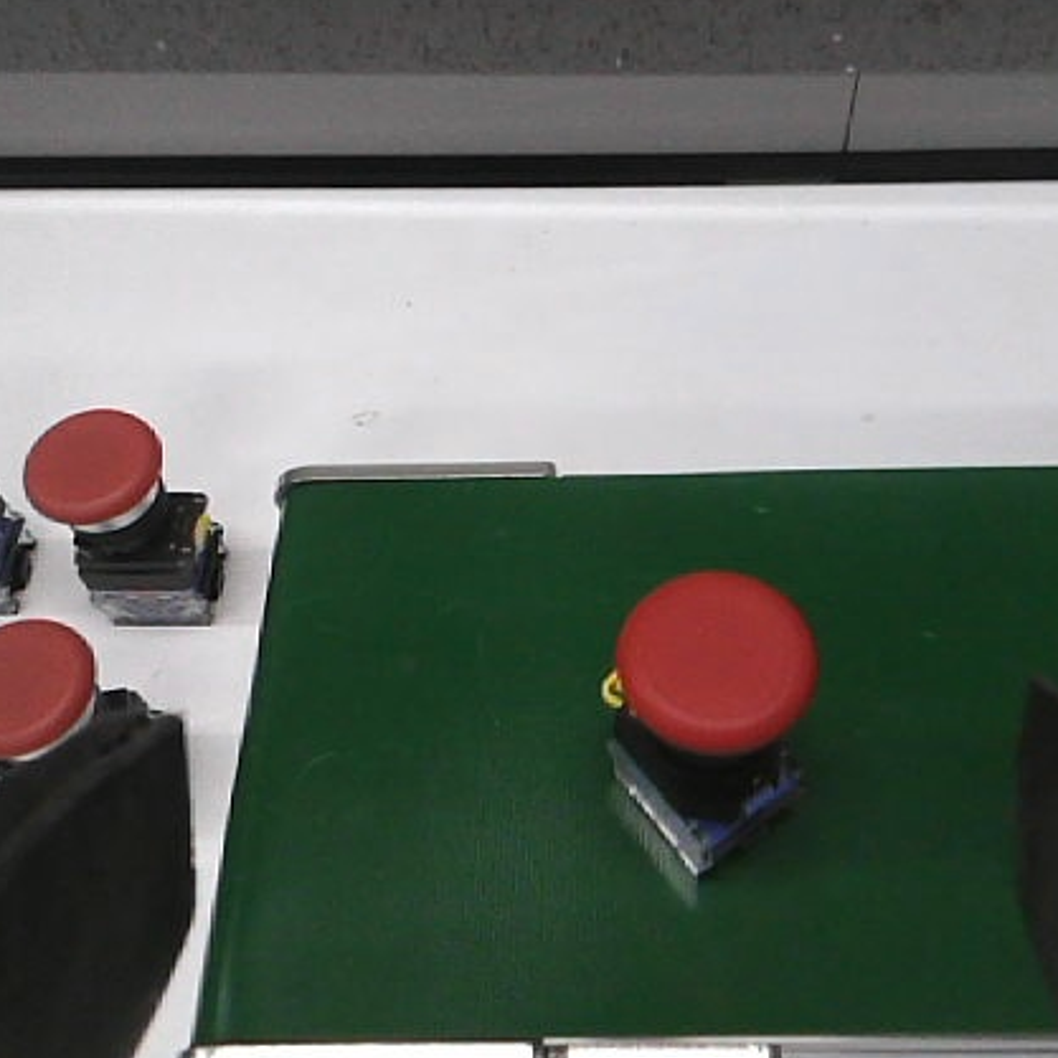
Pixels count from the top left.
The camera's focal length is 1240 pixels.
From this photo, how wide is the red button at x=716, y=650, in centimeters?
4.1 cm
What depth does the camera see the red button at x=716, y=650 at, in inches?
10.0 in
